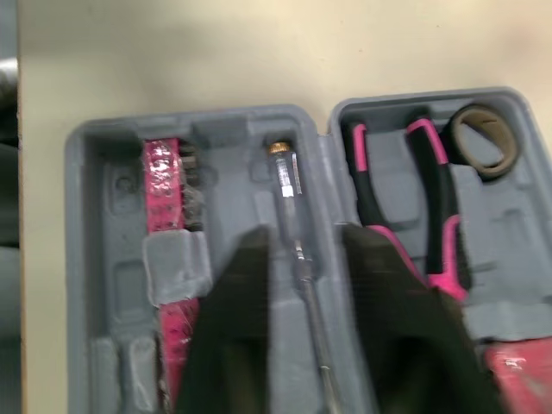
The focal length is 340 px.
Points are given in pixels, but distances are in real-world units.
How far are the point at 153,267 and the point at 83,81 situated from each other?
0.116 m

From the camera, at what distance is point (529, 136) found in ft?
0.618

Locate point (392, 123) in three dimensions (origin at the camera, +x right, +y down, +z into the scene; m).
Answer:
(0.064, -0.047, 0.189)

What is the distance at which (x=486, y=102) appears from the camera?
0.193m

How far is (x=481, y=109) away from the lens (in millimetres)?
192

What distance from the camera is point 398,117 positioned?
0.187 meters

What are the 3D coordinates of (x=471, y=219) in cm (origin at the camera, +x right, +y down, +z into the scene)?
(10.3, 0.7, 18.0)

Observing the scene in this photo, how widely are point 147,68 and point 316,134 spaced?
4.11 inches

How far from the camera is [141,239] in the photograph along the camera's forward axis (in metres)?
0.161

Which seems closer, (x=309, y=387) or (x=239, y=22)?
(x=309, y=387)

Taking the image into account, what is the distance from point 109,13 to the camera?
200mm

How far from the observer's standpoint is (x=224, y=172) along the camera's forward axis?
17.6 cm

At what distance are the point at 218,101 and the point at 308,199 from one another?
77 millimetres

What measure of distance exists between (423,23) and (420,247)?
0.152 m

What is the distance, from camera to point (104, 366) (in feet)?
0.465

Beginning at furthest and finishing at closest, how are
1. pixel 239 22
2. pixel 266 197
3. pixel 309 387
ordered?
pixel 239 22 > pixel 266 197 > pixel 309 387

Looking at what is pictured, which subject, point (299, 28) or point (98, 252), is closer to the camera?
point (98, 252)

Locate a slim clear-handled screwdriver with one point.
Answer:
[289,185]
